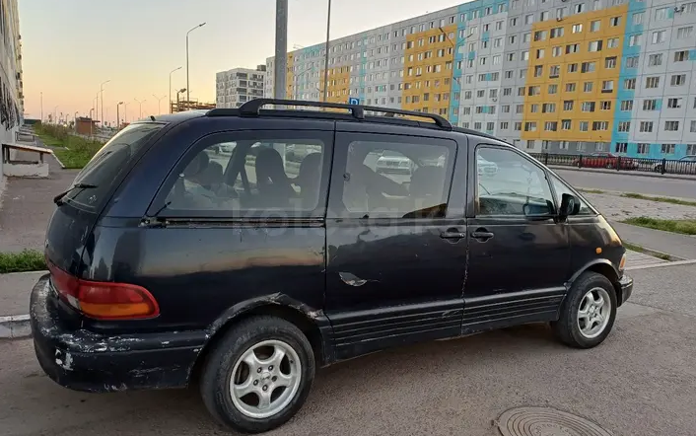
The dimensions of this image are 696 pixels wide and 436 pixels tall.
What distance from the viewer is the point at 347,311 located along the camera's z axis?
3289mm

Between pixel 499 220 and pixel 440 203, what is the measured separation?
57cm

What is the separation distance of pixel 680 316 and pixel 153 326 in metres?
5.70

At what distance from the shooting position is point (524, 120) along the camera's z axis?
2678 inches

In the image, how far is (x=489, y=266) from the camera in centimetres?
386

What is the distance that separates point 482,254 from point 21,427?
10.6 ft

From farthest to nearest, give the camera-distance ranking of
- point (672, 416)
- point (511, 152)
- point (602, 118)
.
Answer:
point (602, 118)
point (511, 152)
point (672, 416)

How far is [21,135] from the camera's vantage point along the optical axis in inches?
1675

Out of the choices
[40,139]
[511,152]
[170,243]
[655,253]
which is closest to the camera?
[170,243]

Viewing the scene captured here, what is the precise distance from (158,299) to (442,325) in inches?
80.2

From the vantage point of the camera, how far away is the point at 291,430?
121 inches

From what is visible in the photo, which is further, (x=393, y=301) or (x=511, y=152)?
(x=511, y=152)

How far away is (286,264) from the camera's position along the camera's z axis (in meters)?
3.01

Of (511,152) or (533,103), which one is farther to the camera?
(533,103)

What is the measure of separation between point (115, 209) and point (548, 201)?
11.0 feet

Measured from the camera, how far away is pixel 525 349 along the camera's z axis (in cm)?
453

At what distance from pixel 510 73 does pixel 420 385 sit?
73559 millimetres

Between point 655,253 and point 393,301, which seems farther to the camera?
point 655,253

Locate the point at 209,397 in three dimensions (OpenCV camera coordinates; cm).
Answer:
(-79, 102, 286)

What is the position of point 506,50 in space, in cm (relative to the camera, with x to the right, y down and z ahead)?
(2223, -2347, 7048)

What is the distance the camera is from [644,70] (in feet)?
183

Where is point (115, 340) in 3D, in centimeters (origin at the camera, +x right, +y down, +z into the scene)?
(-121, 64, 263)

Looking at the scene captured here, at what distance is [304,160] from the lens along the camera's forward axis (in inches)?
127
